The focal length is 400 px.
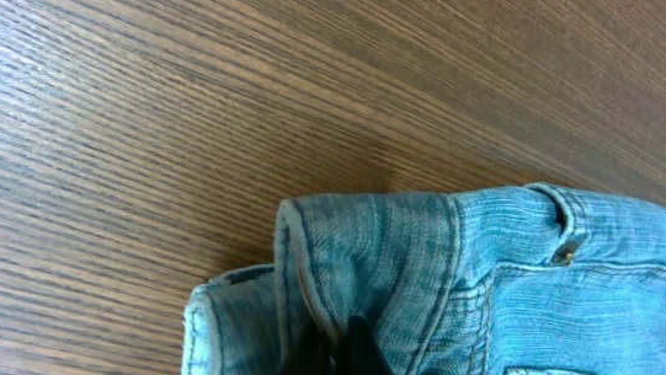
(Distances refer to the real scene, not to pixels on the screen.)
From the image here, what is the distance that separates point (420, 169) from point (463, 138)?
24 millimetres

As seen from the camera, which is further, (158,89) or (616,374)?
(616,374)

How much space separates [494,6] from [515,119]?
46 millimetres

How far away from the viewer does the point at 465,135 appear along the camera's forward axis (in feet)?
0.52

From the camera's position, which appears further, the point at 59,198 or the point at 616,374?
the point at 616,374

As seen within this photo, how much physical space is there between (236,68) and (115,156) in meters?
0.04

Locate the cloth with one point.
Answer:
(536, 293)

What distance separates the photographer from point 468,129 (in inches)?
6.23

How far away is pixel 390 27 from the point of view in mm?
142

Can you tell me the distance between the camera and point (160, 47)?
0.379ft

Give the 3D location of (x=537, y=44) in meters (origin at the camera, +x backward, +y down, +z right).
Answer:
(-0.169, -0.061, 0.088)

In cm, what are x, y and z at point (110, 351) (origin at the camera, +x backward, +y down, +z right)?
(-11.5, 4.7, -6.4)

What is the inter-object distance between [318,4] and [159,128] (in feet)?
0.21

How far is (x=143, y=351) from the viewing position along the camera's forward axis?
11.8 cm

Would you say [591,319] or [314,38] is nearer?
[314,38]

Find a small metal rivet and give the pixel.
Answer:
(566, 256)

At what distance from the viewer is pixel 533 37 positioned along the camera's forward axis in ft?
0.55

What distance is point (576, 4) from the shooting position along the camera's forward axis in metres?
0.18

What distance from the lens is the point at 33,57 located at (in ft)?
0.34
